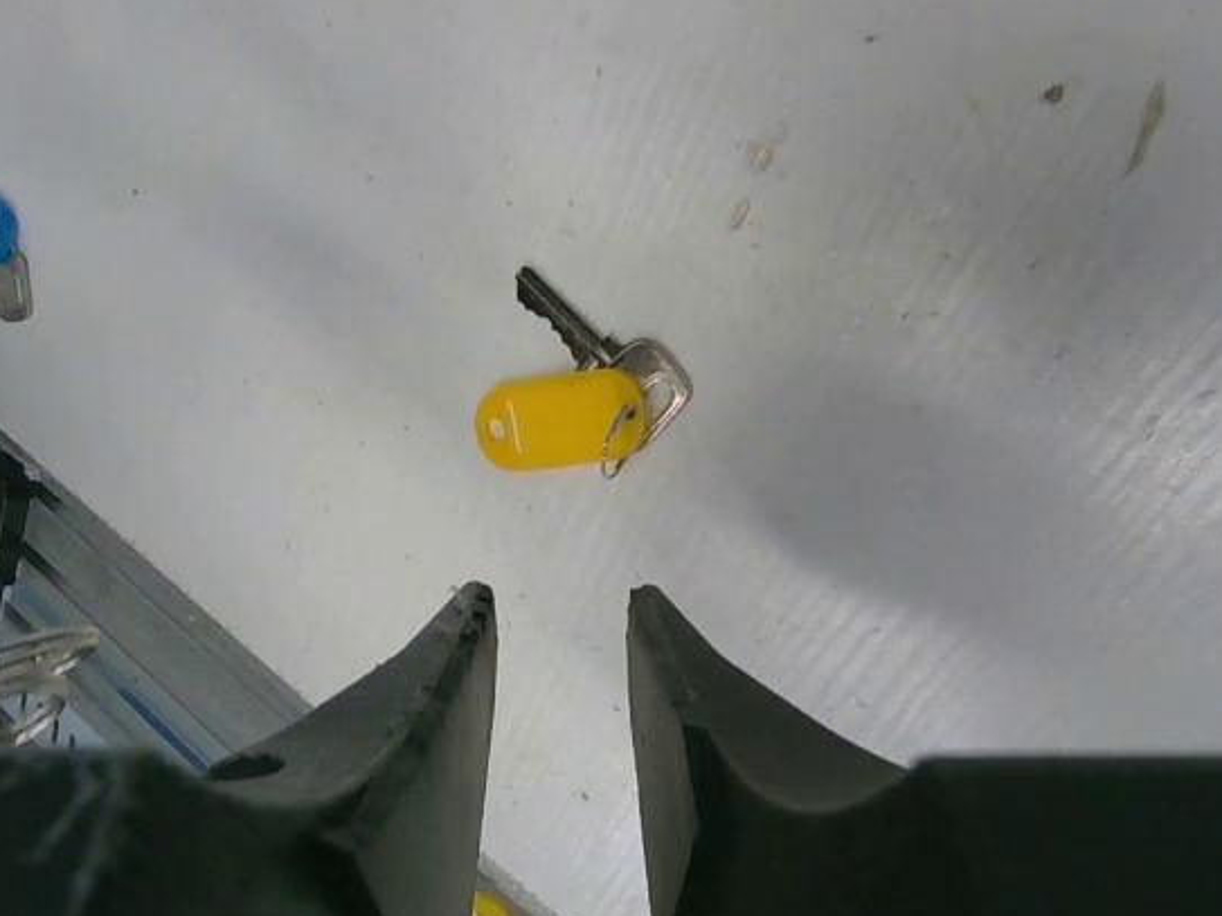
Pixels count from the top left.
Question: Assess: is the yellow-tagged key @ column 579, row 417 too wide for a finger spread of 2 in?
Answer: no

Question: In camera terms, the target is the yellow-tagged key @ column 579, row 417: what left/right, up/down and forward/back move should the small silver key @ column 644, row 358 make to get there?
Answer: 0.6 in to the left, 0.5 in down, 0.2 in forward

